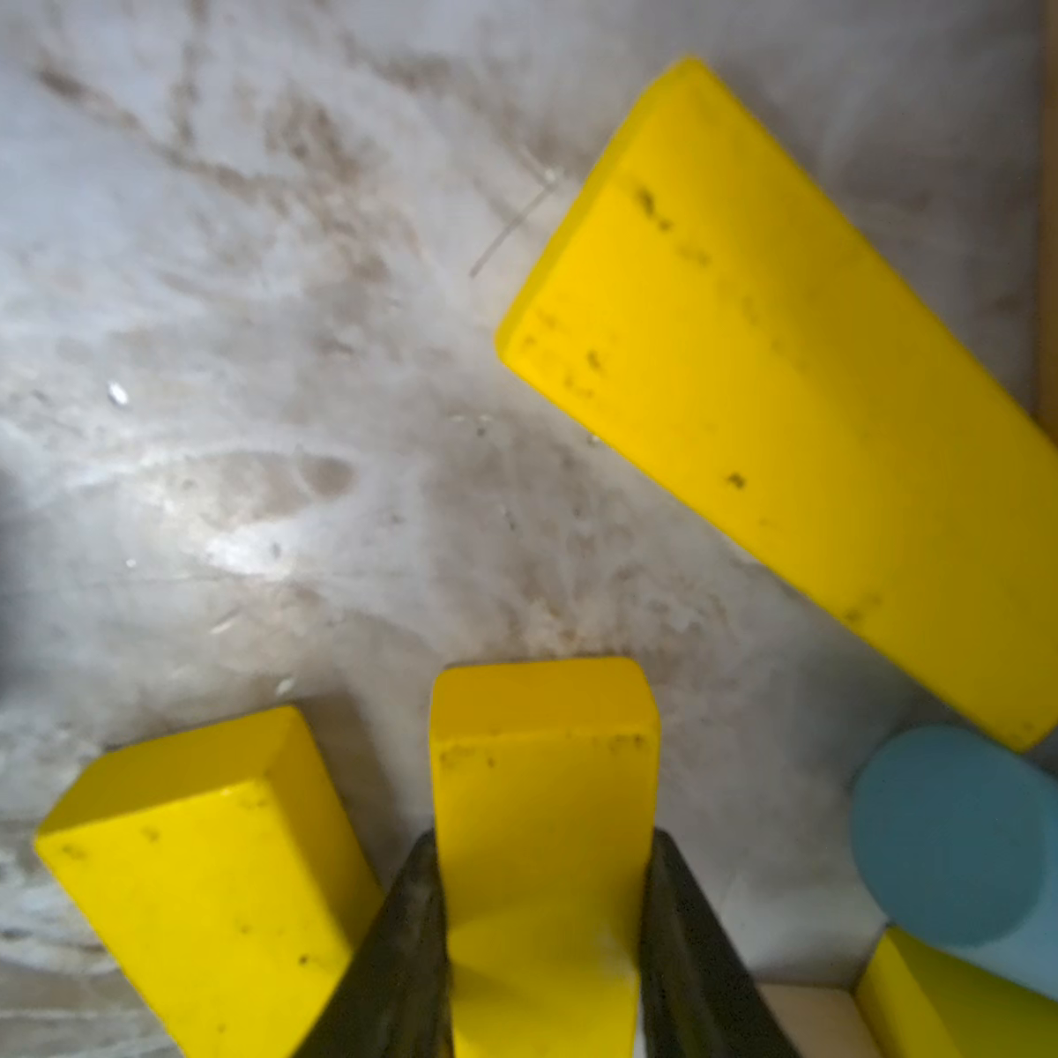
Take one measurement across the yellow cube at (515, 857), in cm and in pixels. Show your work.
Real span: about 2.9 cm
Opposite edges: (439, 857), (649, 857)
Span in the image = 649 - 439 = 210 px
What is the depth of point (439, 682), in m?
0.082
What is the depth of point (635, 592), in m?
0.084
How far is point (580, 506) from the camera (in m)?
0.079
